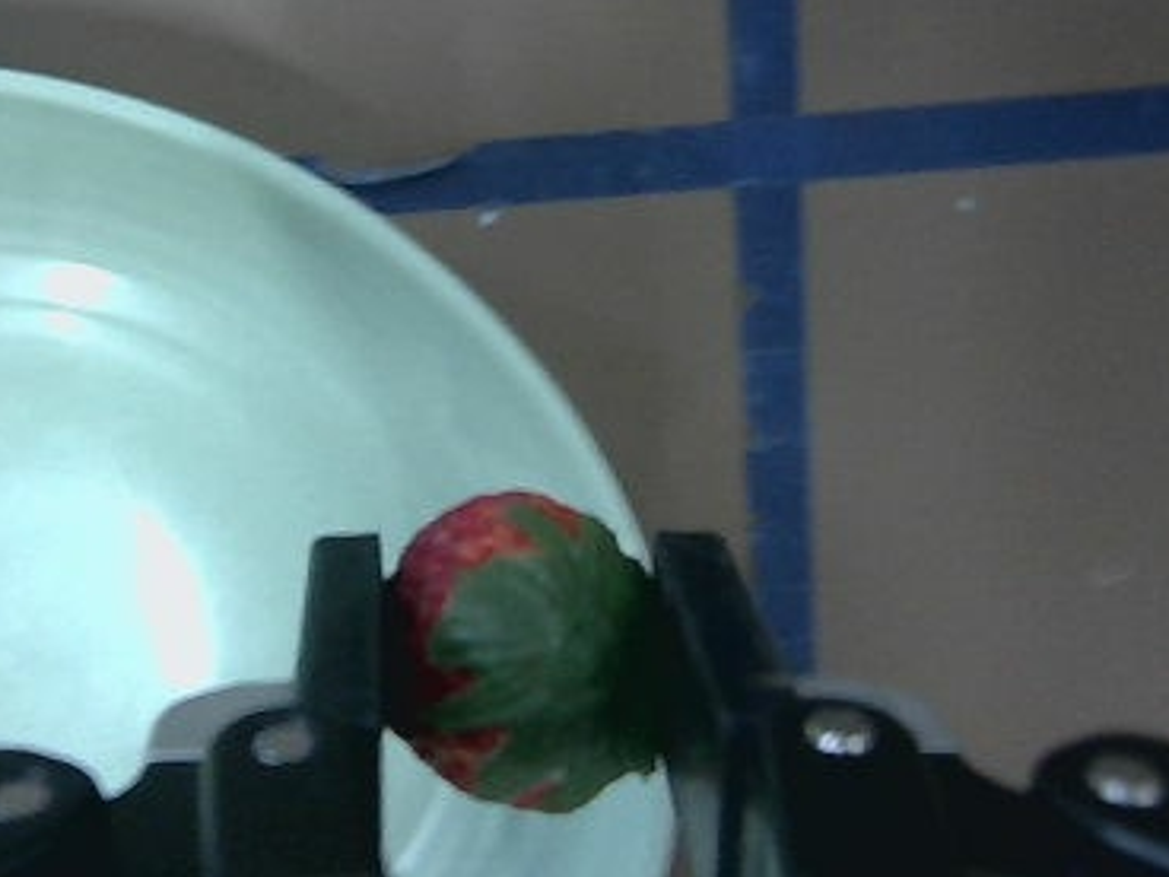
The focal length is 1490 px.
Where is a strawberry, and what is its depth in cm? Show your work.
Pixel: (522, 611)
Endpoints: (517, 490), (526, 808)
Apparent size = √((526 − 517)² + (808 − 490)²) = 318 px
Real size ≈ 3.2 cm
Depth = focal length × real size ÷ apparent size = 1490 × 3.2 ÷ 318 = 15.0 cm
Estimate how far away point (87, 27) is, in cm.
20.6
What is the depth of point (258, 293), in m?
0.208
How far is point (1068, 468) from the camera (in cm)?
22.5
